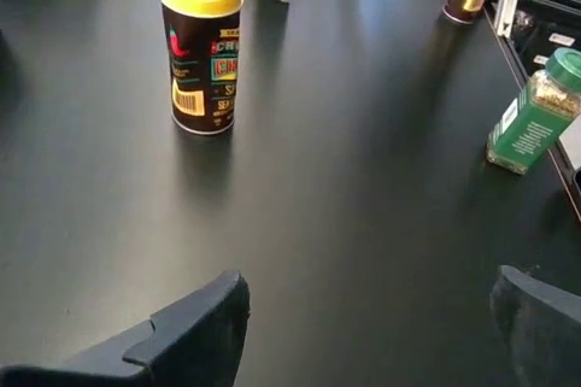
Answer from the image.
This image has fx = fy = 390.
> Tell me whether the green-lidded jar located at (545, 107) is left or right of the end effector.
Looks like right.
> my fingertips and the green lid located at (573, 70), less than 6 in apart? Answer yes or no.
no
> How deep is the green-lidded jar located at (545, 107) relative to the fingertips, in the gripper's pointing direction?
24 cm in the pointing direction.
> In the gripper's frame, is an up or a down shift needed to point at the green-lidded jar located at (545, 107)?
You'd move up.
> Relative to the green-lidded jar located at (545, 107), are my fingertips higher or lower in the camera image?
In the camera image, the fingertips appear lower than the green-lidded jar located at (545, 107).
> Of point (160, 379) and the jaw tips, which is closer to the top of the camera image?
The jaw tips are closer to the top edge than point (160, 379).
